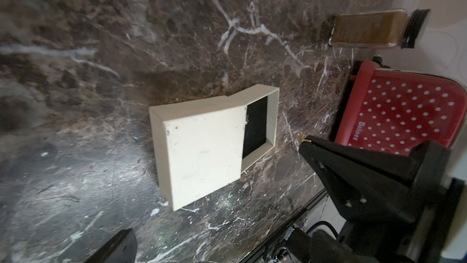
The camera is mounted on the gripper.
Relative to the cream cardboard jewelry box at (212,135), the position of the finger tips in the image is lower.
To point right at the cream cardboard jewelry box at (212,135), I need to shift 8 millimeters to the left and 21 millimeters up.
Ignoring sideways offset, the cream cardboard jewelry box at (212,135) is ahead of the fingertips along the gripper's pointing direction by 75 millimeters.
